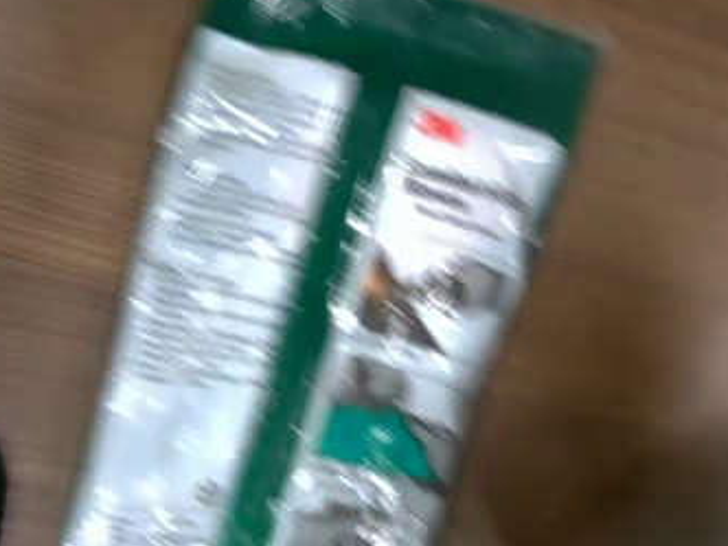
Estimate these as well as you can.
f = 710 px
Are my fingertips within 83 mm of the long green glove package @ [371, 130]? Format: JSON
=> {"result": false}
